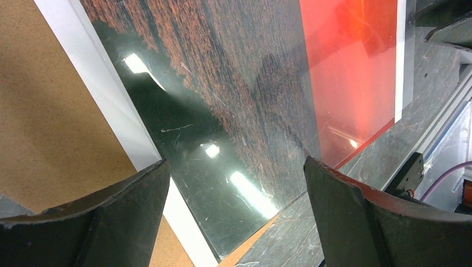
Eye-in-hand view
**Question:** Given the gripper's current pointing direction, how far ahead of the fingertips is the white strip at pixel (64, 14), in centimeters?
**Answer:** 2.7 centimeters

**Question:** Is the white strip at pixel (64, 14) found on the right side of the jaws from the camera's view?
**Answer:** No

